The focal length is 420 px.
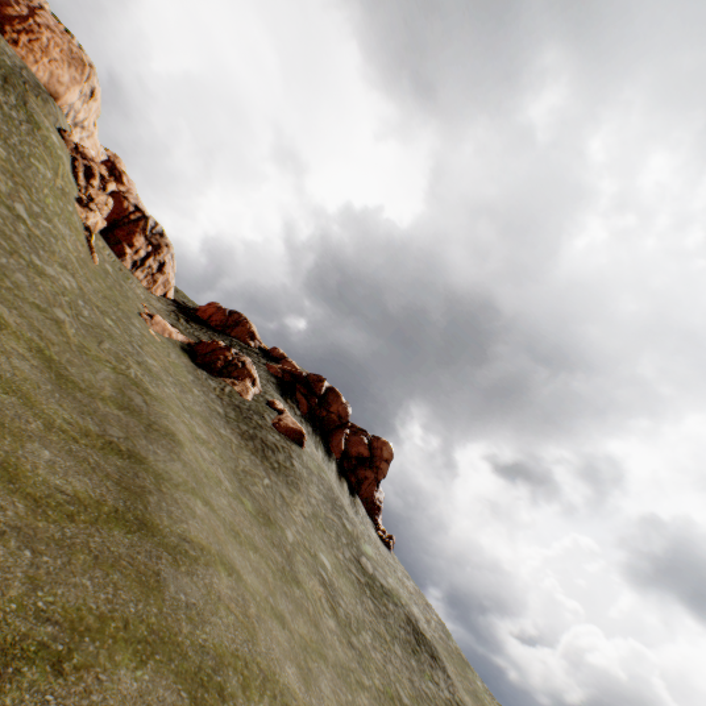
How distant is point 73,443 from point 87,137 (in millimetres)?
65799

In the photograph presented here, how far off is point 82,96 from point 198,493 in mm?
64894

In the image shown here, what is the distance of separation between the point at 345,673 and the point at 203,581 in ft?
29.4

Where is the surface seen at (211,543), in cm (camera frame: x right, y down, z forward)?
(-379, 514, 1142)

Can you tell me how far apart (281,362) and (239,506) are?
28738mm

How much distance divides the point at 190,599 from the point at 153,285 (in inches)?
1489

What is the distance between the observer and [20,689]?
17.0 feet

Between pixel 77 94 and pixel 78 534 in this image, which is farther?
pixel 77 94

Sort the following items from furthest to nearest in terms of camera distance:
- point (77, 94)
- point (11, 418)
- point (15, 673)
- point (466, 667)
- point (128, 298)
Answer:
point (77, 94) > point (466, 667) > point (128, 298) > point (11, 418) > point (15, 673)

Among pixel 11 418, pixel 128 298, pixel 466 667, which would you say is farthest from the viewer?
pixel 466 667

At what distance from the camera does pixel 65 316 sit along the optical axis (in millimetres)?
16924

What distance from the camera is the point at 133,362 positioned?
63.8ft

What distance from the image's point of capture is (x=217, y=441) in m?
22.0

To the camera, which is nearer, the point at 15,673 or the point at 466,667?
the point at 15,673

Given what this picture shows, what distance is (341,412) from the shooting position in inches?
1673

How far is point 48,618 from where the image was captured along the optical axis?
20.3ft

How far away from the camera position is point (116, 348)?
752 inches

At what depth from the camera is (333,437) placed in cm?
4200

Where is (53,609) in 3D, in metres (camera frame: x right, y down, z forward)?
(-4.39, 3.77, 6.35)

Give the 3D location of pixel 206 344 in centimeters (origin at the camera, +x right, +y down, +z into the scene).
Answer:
(-1183, -61, 3498)

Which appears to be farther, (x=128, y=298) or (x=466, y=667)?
(x=466, y=667)

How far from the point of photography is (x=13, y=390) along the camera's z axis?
10.4 m

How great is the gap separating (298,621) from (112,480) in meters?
8.16
